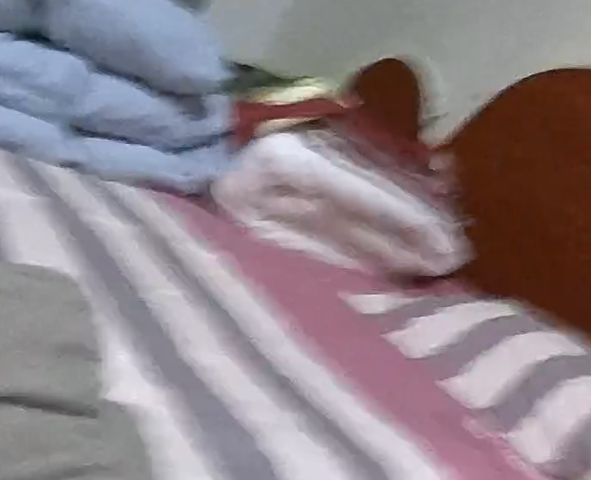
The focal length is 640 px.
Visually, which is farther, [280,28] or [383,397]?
[280,28]

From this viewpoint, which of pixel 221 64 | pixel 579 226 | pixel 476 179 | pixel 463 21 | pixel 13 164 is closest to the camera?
pixel 13 164

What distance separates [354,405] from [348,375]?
0.178 feet

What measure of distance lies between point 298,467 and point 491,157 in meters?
1.11

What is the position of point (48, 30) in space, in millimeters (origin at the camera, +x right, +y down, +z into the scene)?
(-313, -291, 780)

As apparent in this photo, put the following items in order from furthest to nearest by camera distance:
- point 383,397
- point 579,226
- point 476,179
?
point 476,179
point 579,226
point 383,397

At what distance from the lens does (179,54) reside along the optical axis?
85.5cm

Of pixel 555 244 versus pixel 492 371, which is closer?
pixel 492 371

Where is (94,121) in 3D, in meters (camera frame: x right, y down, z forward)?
(-0.264, -0.167, 0.832)

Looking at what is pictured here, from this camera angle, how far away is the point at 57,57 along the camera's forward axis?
0.78m

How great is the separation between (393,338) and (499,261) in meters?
0.63

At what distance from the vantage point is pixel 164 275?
457mm

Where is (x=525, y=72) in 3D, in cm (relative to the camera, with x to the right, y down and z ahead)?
(50.9, -37.8, 131.5)

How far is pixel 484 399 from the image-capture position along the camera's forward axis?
2.050 feet

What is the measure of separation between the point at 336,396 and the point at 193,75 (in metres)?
0.61

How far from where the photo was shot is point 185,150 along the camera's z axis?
944 millimetres

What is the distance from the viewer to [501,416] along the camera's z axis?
601 millimetres

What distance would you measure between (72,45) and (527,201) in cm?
85.5

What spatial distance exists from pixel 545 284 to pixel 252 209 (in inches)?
21.95

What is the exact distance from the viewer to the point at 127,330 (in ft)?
1.10

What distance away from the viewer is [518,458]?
0.49m

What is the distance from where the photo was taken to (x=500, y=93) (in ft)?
4.24

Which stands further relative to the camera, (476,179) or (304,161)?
(476,179)
